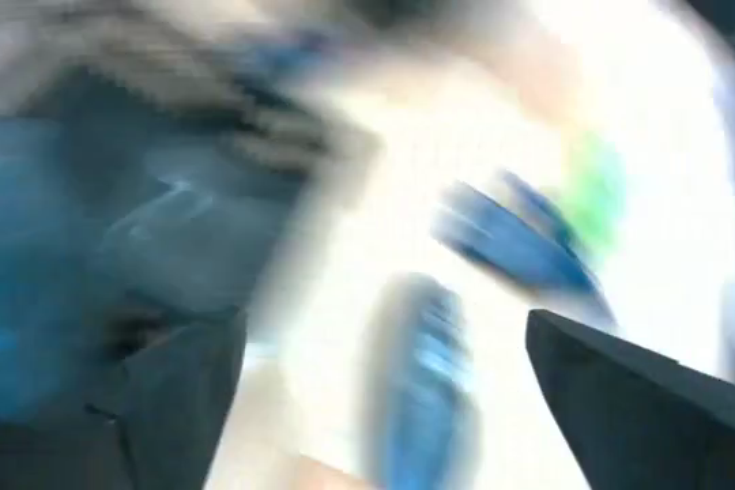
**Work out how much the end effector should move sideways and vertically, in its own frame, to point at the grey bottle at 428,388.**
right: 3cm, then down: 10cm

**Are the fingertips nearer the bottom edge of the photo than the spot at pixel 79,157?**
yes

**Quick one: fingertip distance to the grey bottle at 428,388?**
about 15cm

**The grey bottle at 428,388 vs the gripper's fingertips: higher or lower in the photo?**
lower

